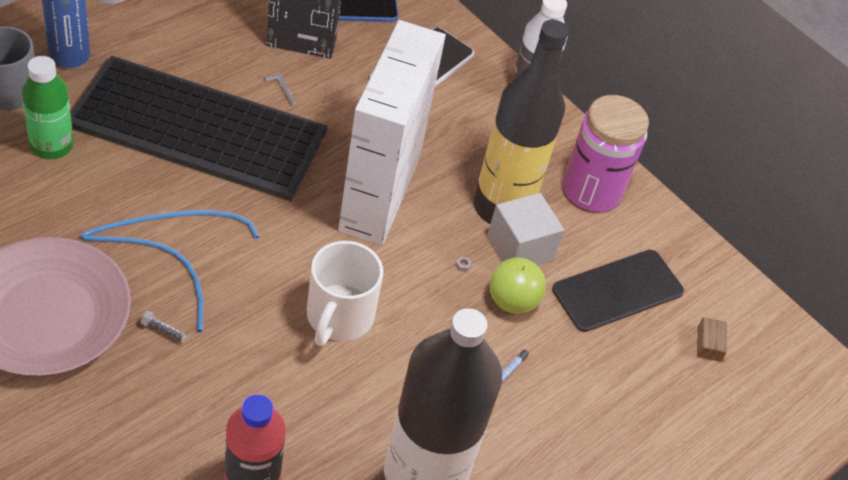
Measured from the camera, the bottle at column 47, row 110 is 149 cm away.
The z-distance from the camera to the block at column 712, row 339 is 150 cm.
The 3D distance between the block at column 712, row 339 and the keyboard at column 199, row 127 comes to 68 cm.
Between pixel column 648, row 153 and the bolt at column 162, row 326, the one closer to the camera is the bolt at column 162, row 326.
In terms of distance to the camera, between pixel column 453, row 342 and pixel column 102, row 337 the larger belongs to pixel column 102, row 337.
